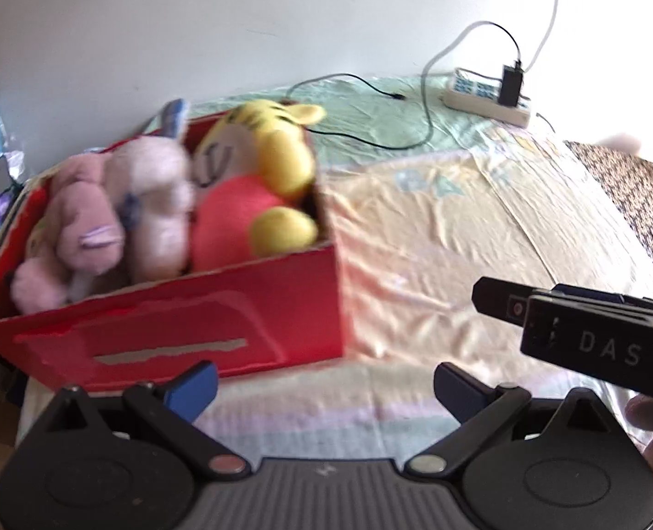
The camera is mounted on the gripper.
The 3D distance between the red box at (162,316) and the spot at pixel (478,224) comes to thirty-two centimetres.
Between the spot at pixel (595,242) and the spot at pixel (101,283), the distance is forty-nine centimetres.
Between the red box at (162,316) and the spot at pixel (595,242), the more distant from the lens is the spot at pixel (595,242).
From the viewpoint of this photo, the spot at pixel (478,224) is thirty-four centimetres away.
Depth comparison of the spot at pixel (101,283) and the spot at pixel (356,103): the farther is the spot at pixel (356,103).
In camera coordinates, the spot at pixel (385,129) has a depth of forty-eight centimetres.
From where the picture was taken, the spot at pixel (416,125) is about forty-eight centimetres away.
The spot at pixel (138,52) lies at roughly fifty-one centimetres from the camera.
